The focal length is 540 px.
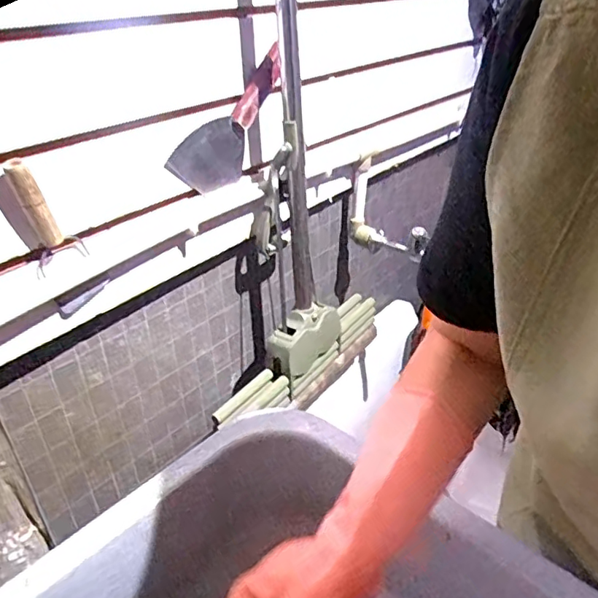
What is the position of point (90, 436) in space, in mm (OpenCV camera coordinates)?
(-264, 175, 683)

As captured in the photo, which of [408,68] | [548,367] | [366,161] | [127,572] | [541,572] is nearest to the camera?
[548,367]

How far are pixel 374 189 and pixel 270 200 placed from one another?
40.6 cm

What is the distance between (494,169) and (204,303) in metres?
0.550

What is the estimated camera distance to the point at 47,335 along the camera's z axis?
1.840ft

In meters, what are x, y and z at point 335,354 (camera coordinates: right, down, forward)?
(0.062, 0.094, 0.903)

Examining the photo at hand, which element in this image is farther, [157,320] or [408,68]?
[408,68]

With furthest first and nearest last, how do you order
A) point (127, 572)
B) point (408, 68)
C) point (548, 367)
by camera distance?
point (408, 68), point (127, 572), point (548, 367)

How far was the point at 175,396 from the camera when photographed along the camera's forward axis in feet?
2.560

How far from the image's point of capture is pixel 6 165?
46.7 cm

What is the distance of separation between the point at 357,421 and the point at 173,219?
2.205 feet

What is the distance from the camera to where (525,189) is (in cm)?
26.6

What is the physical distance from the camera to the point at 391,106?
110.4 centimetres

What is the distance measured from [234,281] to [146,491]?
0.358 metres

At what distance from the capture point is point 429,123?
1111mm

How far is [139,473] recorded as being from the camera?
0.777m

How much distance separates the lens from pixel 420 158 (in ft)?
3.826

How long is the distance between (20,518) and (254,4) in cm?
68.5

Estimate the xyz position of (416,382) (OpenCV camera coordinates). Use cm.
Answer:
(9.6, 6.8, 43.9)

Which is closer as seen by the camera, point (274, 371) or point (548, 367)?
point (548, 367)

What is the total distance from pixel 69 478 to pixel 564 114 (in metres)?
0.670

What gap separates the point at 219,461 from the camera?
0.551m

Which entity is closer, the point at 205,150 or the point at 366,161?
the point at 205,150
